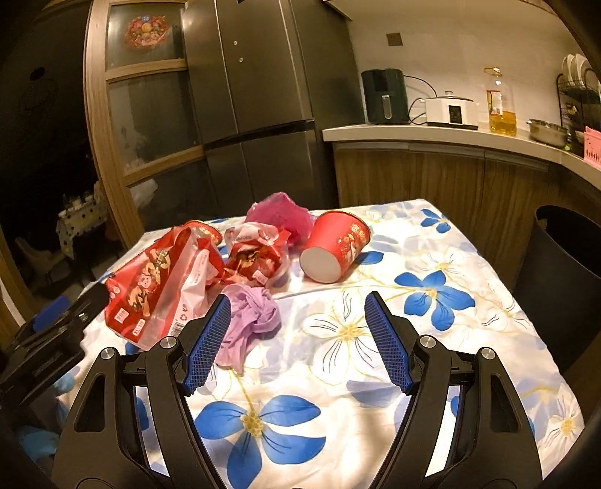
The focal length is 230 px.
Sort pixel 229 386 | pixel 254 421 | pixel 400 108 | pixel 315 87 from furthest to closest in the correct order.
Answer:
pixel 400 108, pixel 315 87, pixel 229 386, pixel 254 421

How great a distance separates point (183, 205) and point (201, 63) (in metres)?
0.827

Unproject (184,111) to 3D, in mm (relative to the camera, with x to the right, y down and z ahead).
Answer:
(-679, -771, 1102)

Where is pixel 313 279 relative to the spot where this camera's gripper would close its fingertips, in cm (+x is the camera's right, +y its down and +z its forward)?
(1.8, 1.1, 14.0)

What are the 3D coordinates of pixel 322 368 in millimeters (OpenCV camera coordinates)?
(21, 109, 171)

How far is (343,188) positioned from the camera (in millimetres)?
946

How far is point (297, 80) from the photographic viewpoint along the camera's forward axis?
0.677m

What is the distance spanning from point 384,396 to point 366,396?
0.015m

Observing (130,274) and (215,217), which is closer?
(130,274)

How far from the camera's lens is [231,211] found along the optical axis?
1.254 m

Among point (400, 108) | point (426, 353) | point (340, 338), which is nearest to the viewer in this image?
point (426, 353)

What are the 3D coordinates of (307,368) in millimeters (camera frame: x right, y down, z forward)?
(9, 110, 172)

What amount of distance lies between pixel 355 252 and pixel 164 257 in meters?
0.217

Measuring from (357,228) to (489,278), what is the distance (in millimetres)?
202

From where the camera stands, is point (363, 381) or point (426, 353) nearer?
point (426, 353)

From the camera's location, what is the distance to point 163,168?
3.369ft

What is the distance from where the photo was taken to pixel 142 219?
1014 millimetres

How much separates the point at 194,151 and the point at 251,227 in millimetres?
1156

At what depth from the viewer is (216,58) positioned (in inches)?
30.67

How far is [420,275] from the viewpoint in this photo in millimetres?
256

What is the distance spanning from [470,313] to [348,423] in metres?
0.166

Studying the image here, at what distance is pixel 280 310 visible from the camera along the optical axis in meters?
0.238

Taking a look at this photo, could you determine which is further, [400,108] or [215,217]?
[215,217]

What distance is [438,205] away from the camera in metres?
0.730

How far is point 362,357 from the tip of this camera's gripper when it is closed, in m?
0.094

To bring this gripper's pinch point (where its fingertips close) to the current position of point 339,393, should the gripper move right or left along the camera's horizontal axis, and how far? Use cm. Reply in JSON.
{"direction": "right", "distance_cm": 3.2}

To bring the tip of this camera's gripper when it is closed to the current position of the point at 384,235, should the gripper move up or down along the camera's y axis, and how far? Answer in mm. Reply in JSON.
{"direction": "up", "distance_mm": 42}
